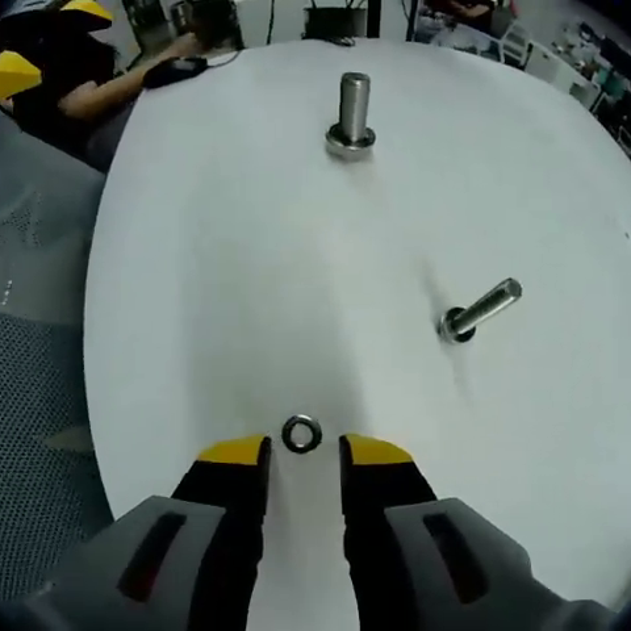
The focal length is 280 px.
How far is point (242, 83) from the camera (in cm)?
24.3
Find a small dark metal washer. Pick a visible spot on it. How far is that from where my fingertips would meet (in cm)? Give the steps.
Where the fingertips would meet: pixel (316, 426), depth ≈ 12.8 cm
Small dark metal washer: pixel (299, 447), depth ≈ 12.3 cm
Forward = object depth - fingertip depth = 12.3 - 12.8 = -0.5 cm
Right of the fingertips ≈ -0.9 cm
Down from the fingertips ≈ 0.9 cm
Distance = sqrt(forward^2 + right^2 + down^2) = sqrt((-0.5)^2 + (-0.9)^2 + 0.9^2) = 1.4 cm
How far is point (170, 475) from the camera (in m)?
0.12
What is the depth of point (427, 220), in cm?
15.8
